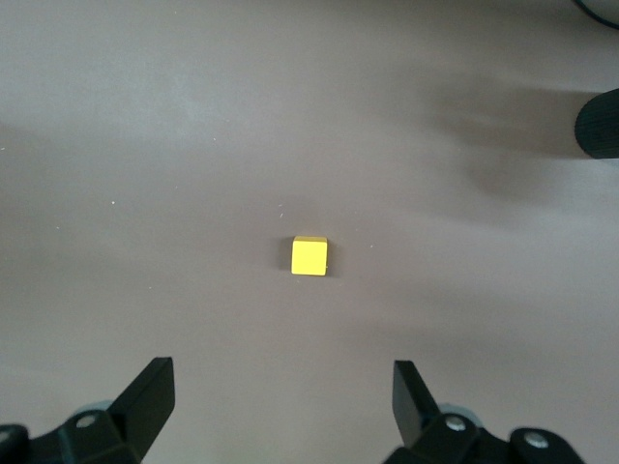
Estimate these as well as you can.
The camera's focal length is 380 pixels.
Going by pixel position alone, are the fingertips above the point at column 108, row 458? Yes.
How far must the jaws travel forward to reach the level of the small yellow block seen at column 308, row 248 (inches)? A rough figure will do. The approach depth from the fingertips to the small yellow block seen at column 308, row 248 is about 15in.
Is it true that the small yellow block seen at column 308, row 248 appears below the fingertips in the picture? No.
